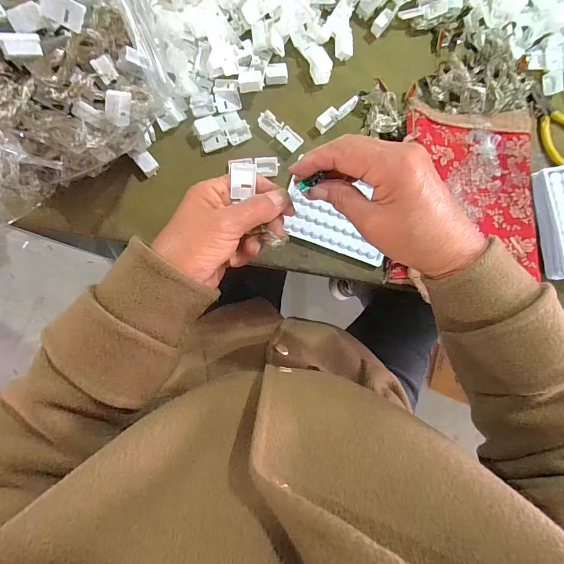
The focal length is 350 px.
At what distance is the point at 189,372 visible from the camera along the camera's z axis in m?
0.382

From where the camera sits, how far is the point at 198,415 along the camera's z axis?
0.784 feet

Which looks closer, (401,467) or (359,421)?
(401,467)

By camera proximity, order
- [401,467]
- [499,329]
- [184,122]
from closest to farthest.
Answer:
[401,467] < [499,329] < [184,122]

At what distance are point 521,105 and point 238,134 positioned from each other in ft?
1.137

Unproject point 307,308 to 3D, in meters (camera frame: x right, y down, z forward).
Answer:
(0.079, 0.081, 1.081)

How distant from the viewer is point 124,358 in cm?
23.5

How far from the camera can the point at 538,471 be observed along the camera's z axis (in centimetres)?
24.6

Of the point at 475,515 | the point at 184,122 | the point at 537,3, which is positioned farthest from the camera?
the point at 537,3

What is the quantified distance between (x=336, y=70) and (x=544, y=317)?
355 millimetres

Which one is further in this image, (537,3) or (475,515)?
(537,3)

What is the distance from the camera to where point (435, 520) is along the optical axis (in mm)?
171

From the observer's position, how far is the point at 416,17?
0.422 meters

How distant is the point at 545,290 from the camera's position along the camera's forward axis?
237 millimetres

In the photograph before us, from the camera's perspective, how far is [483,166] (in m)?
0.407

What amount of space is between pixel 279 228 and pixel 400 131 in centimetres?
23.5

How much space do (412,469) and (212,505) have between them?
11.2 centimetres

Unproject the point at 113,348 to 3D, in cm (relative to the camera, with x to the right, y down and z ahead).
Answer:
(-11.2, 4.5, 23.2)

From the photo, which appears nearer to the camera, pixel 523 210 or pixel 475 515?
pixel 475 515

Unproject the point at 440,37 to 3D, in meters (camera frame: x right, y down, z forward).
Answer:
(0.193, -0.297, 0.422)

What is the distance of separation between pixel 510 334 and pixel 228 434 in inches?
7.84

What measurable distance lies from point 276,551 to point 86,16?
0.382 metres

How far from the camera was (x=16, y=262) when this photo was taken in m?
1.009
